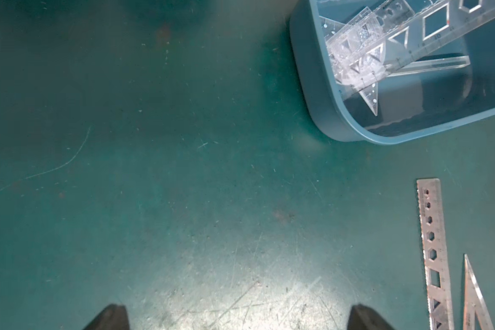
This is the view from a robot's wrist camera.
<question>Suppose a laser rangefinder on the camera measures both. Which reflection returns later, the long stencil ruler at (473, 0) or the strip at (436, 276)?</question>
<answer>the strip</answer>
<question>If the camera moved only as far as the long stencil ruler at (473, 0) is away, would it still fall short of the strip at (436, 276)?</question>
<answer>yes</answer>
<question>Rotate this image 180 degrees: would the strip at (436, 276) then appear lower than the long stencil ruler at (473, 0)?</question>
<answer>no</answer>
